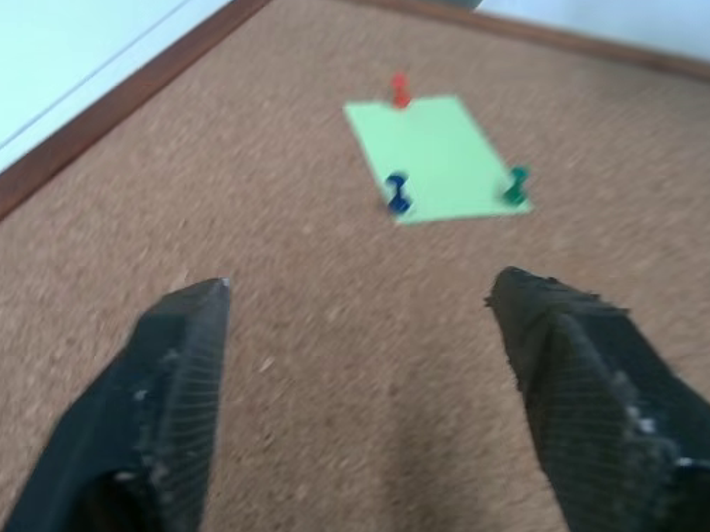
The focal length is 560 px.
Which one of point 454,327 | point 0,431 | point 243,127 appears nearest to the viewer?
point 0,431

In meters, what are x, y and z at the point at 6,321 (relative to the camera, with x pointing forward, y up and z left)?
(0.158, -0.017, 0.103)

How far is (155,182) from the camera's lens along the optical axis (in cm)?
20.2

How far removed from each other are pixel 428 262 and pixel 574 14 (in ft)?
0.84

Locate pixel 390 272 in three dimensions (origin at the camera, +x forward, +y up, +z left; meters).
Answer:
(0.182, -0.002, -0.011)

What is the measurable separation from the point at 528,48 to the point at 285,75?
132 mm

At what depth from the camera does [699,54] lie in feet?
1.07

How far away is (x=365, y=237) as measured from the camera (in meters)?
0.19

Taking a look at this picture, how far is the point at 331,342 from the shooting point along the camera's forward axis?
0.16m

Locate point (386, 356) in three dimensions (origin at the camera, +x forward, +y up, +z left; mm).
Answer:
(161, -26, -9)

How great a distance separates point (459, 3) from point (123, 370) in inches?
13.78

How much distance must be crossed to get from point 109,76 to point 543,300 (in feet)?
0.83

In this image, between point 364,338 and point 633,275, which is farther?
point 633,275

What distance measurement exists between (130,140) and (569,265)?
17.4 centimetres

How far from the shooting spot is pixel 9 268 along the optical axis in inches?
6.72

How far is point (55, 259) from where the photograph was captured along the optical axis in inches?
6.88

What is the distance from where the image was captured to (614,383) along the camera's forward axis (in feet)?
0.23

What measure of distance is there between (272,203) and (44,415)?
100mm

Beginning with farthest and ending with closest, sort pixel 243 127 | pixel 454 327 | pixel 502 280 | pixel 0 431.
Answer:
pixel 243 127 → pixel 454 327 → pixel 0 431 → pixel 502 280

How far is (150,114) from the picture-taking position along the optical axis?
231 millimetres

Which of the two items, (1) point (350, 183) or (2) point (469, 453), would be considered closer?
(2) point (469, 453)

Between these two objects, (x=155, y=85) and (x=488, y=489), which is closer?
(x=488, y=489)

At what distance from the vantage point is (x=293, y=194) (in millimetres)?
203
